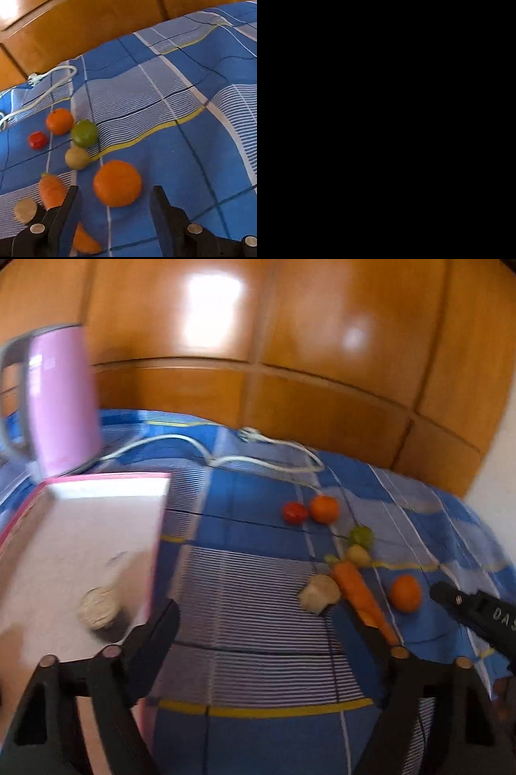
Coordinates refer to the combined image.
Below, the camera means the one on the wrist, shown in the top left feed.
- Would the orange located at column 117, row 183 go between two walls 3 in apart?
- yep
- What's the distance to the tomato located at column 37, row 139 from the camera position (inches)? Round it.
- roughly 11 in
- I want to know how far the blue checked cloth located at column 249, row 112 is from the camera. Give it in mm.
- roughly 165 mm
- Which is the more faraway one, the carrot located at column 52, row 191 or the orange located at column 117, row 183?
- the carrot
